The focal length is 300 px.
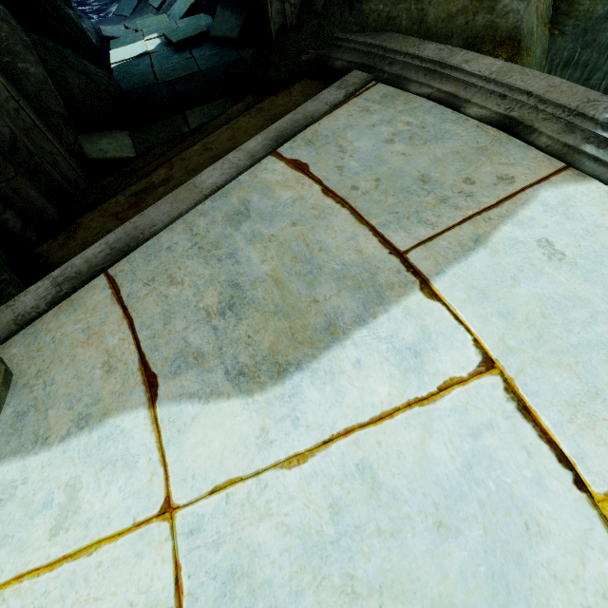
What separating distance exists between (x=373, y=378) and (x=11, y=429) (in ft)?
5.51

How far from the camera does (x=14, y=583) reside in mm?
1101

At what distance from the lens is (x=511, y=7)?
8.12ft

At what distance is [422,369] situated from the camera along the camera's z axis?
1.33 metres

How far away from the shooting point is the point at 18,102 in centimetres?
247

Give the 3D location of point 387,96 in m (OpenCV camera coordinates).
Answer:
(0.69, -1.73, 2.54)

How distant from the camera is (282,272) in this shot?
170 centimetres

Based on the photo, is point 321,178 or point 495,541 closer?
point 495,541

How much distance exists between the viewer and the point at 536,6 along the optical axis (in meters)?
2.49

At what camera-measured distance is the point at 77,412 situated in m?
1.41

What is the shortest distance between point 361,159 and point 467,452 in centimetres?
188

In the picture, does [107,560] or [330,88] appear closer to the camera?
[107,560]

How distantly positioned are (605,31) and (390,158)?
2640 millimetres

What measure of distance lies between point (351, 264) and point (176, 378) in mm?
1060

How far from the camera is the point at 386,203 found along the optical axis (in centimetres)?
188

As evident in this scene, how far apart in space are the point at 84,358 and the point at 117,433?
477 millimetres

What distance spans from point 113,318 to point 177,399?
2.14ft

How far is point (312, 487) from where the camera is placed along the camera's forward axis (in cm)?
115

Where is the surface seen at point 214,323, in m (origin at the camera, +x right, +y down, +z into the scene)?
(-0.47, 0.10, 1.58)

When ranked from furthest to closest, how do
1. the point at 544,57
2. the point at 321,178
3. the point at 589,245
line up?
the point at 544,57 > the point at 321,178 > the point at 589,245

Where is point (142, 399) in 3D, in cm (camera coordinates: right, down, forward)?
(-75, 44, 141)

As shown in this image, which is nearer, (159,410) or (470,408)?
(470,408)

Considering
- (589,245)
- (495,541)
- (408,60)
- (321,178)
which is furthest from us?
(408,60)
